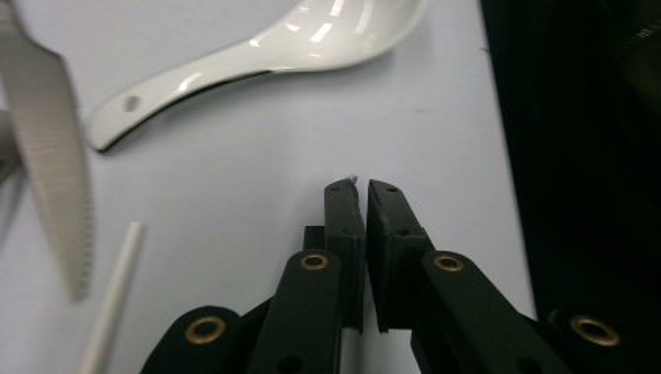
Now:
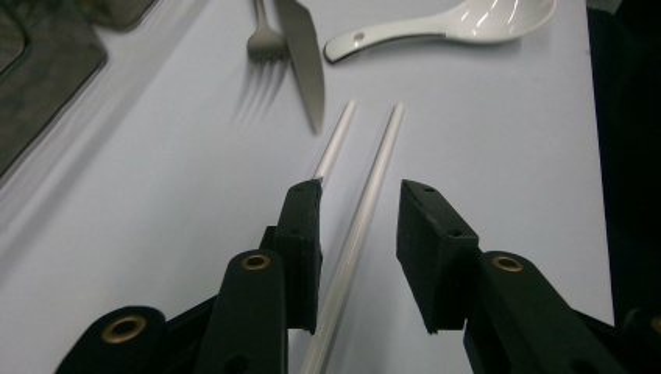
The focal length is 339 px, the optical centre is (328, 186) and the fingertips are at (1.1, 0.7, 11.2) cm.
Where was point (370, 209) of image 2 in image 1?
out of view
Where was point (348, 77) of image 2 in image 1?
[132, 170]
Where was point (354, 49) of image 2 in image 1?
[135, 121]
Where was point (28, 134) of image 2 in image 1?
out of view
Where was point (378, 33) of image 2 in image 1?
[163, 90]
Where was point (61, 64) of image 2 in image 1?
out of view
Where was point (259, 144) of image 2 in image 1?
out of view
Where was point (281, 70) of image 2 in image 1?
[14, 190]
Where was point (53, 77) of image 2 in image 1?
out of view
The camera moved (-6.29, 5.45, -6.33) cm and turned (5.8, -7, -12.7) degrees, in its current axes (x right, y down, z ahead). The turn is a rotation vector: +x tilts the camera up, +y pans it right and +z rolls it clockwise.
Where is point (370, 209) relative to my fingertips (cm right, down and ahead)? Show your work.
Same point in image 1: out of view, so can't triangulate
Estimated depth ~ 15.2 cm
Right of the camera = (x - centre x) * depth / focal length = (370 - 328) * 15.2 / 339 = 1.9 cm
Down from the camera = (y - centre y) * depth / focal length = (209 - 186) * 15.2 / 339 = 1.0 cm
From the fingertips = (right, down, depth) - fingertips = (1.9, 1.0, 15.2) - (1.1, 0.7, 11.2) = (0.8, 0.3, 4.0) cm
Between the fingers? no
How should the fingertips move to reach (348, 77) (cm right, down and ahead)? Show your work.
Same point in image 1: (132, 170)
Lens distortion: small
With the camera's turn undone = (132, 170) rotated by (-5.8, 7, 12.7) degrees = (188, 168)
Disparity in x = 188 - 348 = -160 px
Pixels from centre = 188 - 328 = -140 px
Depth = (focal length * move right - pixels from centre * move ahead) / disparity = (339 * (-6.29) - (-140) * (-6.33)) / (-160) = (-2132.31 - 886.2) / (-160) = -3018.51 / (-160) = 18.9 cm
Right of the camera = (x - centre x) * depth / focal length = (348 - 328) * 18.9 / 339 = 1.1 cm
Down from the camera = (y - centre y) * depth / focal length = (77 - 186) * 18.9 / 339 = -6.1 cm
From the fingertips = (right, down, depth) - fingertips = (1.1, -6.1, 18.9) - (1.1, 0.7, 11.2) = (0.0, -6.8, 7.7) cm
Between the fingers? no
